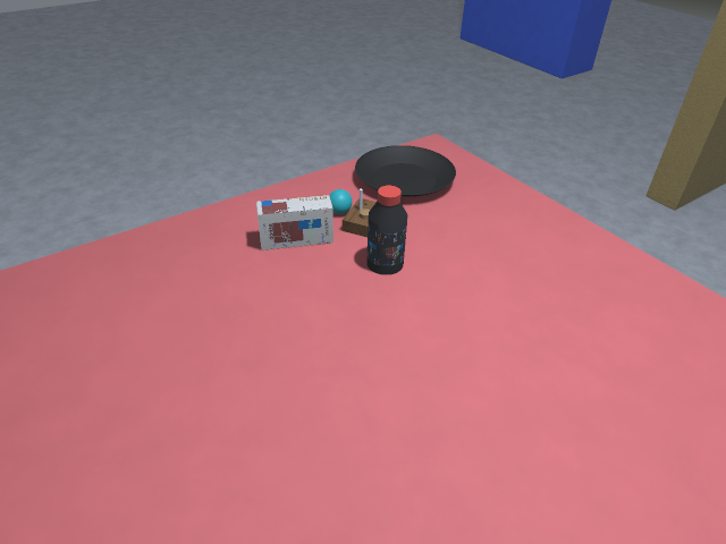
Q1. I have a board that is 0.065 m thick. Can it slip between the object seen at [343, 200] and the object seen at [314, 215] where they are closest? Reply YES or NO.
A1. NO.

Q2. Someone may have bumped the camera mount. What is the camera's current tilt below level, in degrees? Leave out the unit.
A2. 39

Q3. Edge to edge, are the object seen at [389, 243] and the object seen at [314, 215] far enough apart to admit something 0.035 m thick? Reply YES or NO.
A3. YES.

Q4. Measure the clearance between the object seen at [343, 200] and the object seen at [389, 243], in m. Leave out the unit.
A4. 0.101

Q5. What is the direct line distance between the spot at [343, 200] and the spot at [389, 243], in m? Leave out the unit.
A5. 0.158

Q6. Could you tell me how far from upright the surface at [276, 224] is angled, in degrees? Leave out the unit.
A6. 0

